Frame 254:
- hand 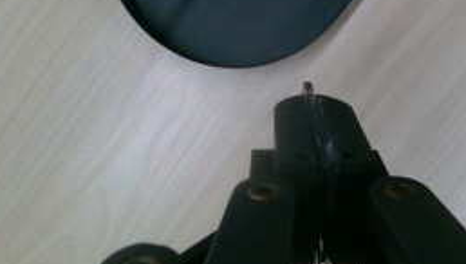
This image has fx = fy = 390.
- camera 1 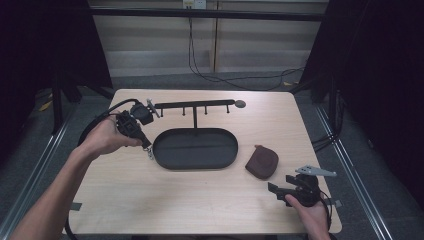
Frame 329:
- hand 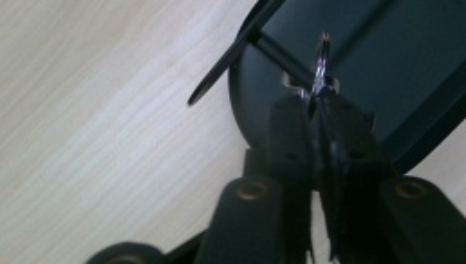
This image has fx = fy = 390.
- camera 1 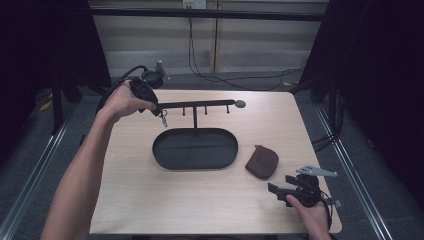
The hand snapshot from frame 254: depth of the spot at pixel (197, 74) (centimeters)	26.0
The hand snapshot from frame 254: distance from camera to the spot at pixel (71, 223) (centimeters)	28.9
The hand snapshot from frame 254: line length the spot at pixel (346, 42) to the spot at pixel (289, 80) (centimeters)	4.4
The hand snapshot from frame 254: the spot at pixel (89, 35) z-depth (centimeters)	26.3
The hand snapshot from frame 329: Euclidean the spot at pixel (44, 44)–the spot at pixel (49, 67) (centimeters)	1.8
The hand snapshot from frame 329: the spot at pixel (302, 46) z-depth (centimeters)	27.7
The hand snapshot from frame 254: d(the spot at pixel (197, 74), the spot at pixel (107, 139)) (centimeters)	7.6
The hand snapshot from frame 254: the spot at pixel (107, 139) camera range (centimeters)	27.5
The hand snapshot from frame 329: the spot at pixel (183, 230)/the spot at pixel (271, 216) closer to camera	spot at pixel (271, 216)
